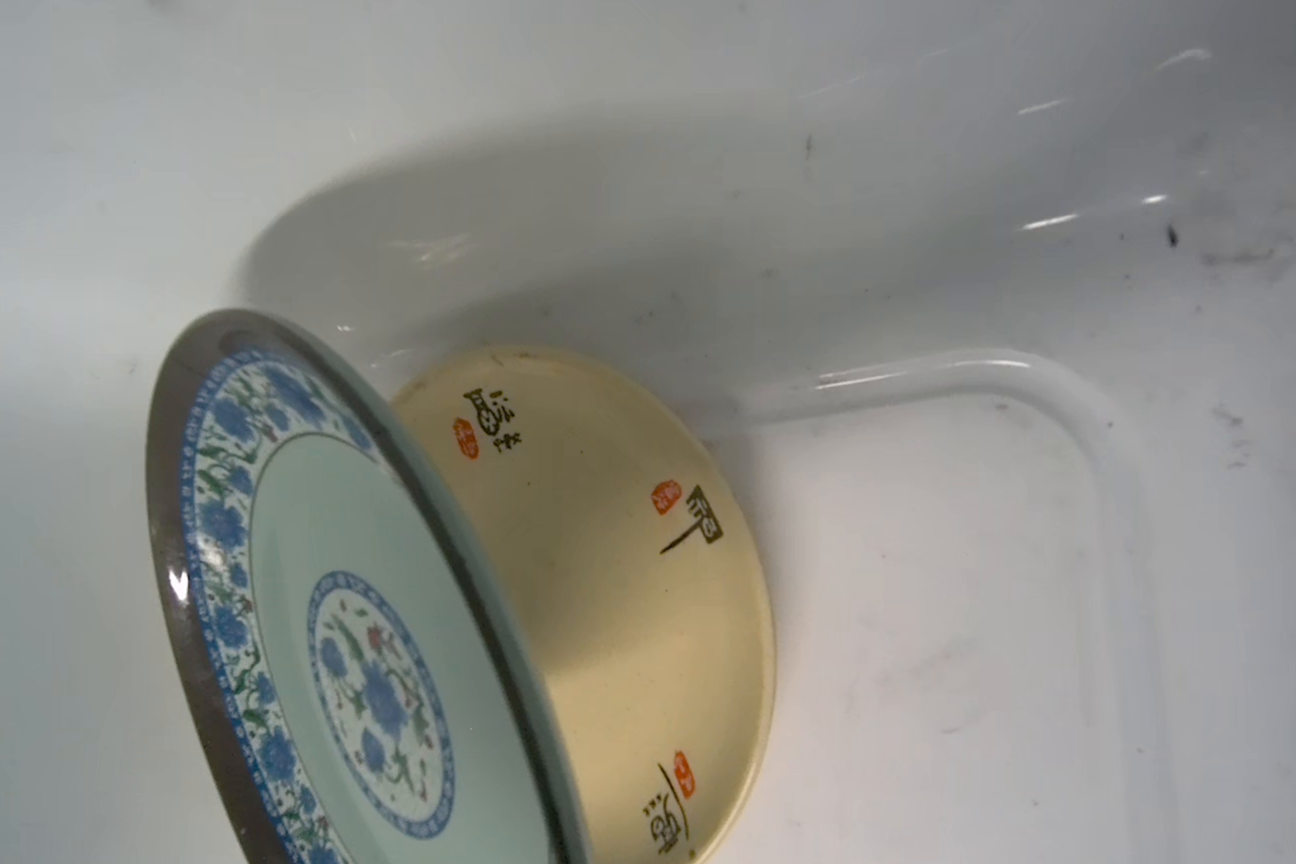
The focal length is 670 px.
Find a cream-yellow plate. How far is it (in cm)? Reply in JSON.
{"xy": [594, 492], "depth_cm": 17.5}
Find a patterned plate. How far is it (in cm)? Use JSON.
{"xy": [354, 667], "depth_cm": 14.4}
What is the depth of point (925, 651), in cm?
14.9
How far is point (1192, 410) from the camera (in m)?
0.12
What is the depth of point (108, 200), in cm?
12.2
